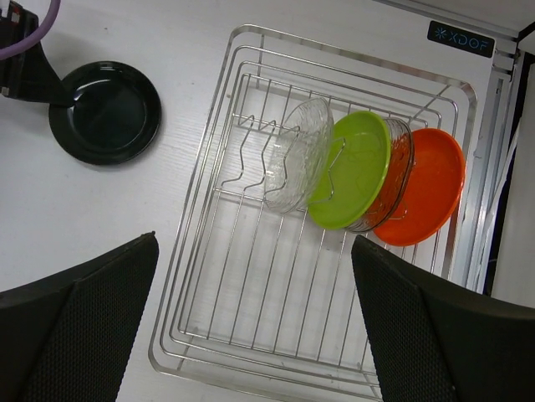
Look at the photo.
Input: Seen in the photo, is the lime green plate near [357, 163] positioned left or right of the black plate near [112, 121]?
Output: right
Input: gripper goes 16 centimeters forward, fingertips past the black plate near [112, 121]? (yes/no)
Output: No
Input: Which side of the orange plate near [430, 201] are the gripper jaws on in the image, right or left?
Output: left
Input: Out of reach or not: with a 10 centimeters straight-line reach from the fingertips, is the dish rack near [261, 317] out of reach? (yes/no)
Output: Yes
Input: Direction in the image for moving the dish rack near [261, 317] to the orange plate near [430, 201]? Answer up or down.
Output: up
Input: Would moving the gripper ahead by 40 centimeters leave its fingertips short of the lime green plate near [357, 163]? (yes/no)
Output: No
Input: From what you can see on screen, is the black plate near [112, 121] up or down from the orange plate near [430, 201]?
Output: up
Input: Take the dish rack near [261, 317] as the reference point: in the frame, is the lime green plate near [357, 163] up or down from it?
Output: up
